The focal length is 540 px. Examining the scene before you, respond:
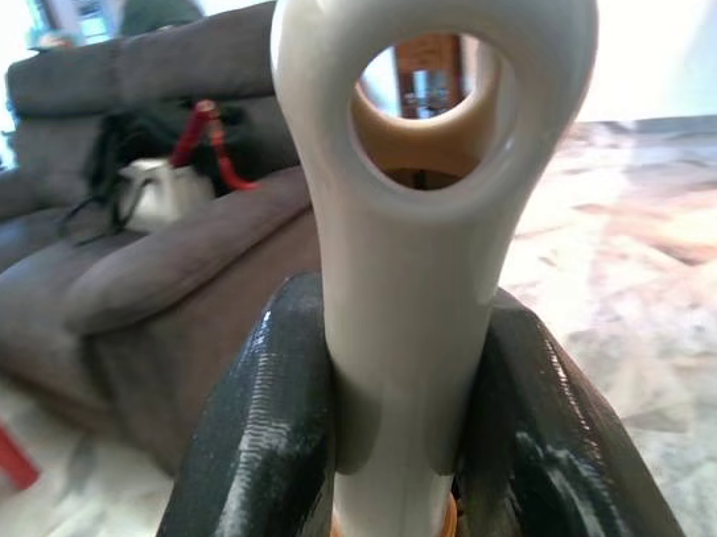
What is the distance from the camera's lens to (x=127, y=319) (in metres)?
0.87

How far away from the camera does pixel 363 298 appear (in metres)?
0.06

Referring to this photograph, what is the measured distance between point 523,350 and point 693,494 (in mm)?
1136

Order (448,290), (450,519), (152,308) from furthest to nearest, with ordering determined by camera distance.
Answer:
(152,308), (450,519), (448,290)

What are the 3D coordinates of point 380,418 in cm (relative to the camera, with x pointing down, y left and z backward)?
(2.0, -0.3, -7.1)

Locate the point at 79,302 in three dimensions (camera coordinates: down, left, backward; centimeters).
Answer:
(5.7, 46.8, -89.6)

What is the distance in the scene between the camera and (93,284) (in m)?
0.90

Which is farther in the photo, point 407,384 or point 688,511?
point 688,511

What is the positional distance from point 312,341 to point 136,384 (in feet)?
3.30

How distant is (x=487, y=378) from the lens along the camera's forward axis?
0.07m

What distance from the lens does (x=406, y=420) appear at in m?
0.07

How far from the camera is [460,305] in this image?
0.06m

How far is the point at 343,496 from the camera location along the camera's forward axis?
0.288 feet

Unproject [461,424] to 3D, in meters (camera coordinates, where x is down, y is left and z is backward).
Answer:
(0.022, -0.015, -0.077)

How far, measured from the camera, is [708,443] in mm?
1042

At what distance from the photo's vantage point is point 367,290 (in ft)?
0.20

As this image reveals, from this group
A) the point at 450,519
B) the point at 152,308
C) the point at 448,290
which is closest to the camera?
the point at 448,290

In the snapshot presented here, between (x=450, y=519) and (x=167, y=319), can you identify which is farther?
(x=167, y=319)

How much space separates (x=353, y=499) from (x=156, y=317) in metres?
0.87

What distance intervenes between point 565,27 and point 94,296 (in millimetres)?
935

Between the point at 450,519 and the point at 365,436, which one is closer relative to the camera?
the point at 365,436

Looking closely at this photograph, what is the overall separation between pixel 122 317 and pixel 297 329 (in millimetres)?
888

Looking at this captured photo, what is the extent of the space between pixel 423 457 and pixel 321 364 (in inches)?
0.94
